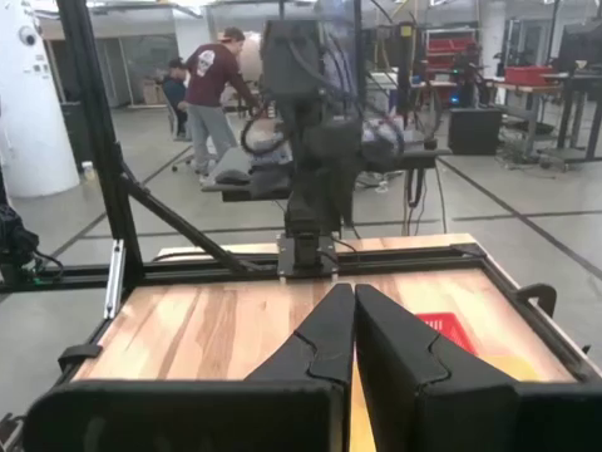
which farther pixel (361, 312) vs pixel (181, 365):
pixel (181, 365)
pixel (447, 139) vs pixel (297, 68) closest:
pixel (297, 68)
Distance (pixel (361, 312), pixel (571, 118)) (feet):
15.8
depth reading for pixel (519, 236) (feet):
8.8
